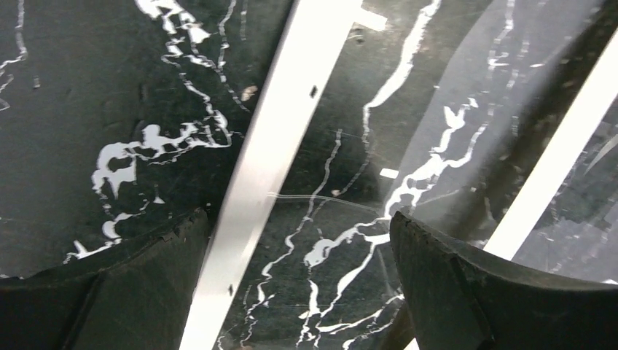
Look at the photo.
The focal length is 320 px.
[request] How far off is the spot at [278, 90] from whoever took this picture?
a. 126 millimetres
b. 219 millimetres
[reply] a. 126 millimetres
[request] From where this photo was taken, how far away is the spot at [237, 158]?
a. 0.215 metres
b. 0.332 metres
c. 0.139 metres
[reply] c. 0.139 metres
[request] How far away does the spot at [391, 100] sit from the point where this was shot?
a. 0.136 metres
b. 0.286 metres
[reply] a. 0.136 metres
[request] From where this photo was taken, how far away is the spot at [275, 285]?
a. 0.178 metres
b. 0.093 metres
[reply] a. 0.178 metres
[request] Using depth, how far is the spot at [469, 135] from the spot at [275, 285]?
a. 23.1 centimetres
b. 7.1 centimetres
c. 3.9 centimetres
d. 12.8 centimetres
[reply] d. 12.8 centimetres
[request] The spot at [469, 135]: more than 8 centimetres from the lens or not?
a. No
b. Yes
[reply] b. Yes
